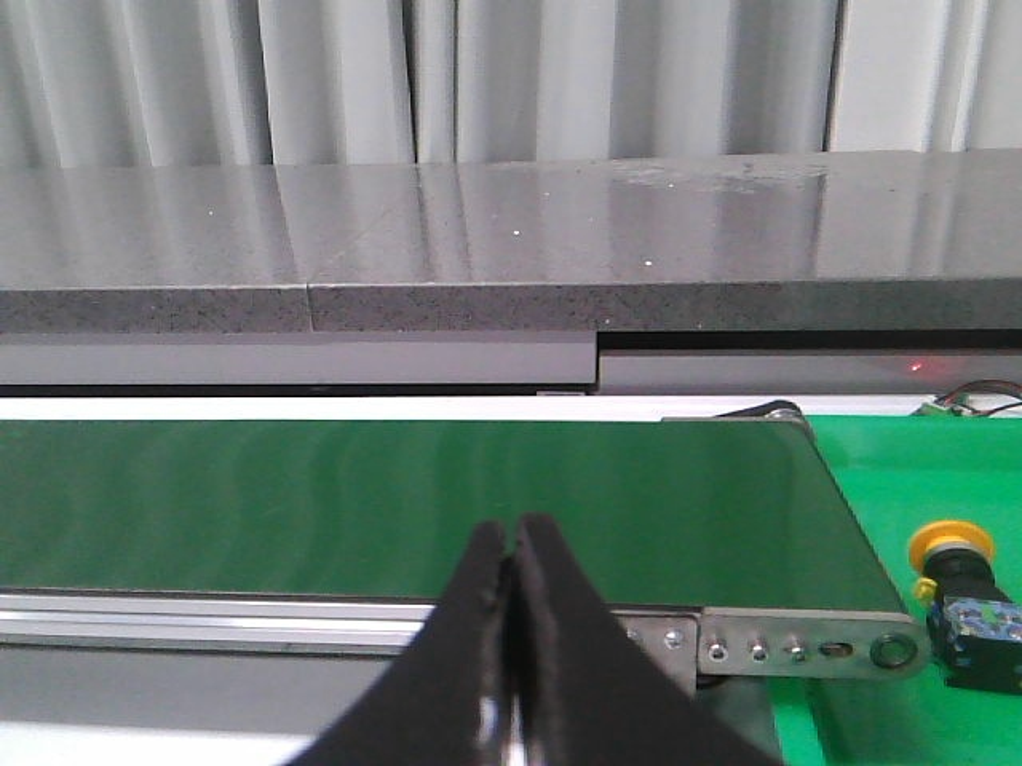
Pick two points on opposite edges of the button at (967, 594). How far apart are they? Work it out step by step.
True size ≈ 8.3 cm
Endpoints: (948, 521), (994, 692)
Size in the image = √((994 - 948)² + (692 - 521)²) = 177 px
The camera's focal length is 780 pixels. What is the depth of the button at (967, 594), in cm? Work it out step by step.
Depth = focal length × true size / size in the image = 780 × 8.3 / 177 = 36.6 cm
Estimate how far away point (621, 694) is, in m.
0.070
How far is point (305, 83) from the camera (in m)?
1.163
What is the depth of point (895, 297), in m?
0.563
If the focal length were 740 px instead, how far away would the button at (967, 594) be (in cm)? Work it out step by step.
Depth = focal length × true size / size in the image = 740 × 8.3 / 177 = 34.7 cm
